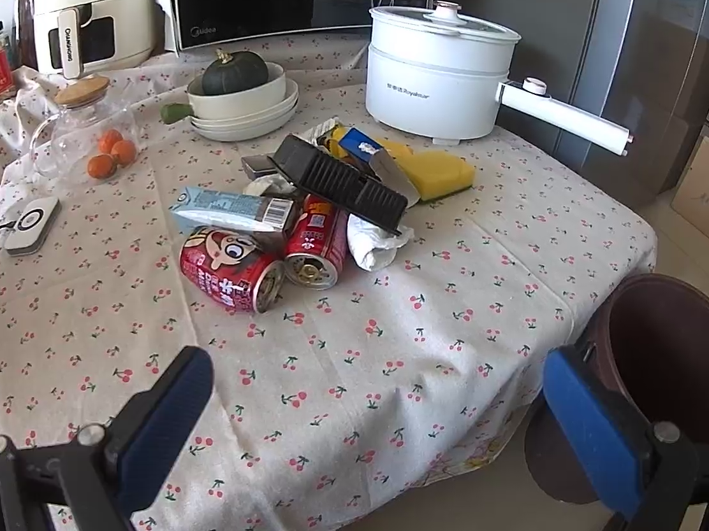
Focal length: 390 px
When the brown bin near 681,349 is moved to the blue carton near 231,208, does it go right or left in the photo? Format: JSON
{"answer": "left"}
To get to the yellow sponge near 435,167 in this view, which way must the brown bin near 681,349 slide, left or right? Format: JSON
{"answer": "left"}
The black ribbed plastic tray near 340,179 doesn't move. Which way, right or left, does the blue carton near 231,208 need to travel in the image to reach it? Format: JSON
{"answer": "right"}
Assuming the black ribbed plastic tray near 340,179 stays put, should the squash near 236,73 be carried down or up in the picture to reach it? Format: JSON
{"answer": "down"}
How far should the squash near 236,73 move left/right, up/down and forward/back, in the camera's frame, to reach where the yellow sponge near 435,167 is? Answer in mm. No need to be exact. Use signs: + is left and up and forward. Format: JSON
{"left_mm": -266, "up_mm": -150, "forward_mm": -44}
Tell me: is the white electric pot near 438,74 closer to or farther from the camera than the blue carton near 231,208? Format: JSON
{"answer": "farther"}
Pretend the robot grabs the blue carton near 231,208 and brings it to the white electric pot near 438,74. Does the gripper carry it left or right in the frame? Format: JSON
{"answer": "right"}
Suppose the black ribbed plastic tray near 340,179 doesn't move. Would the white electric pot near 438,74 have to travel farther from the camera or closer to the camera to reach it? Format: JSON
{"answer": "closer"}
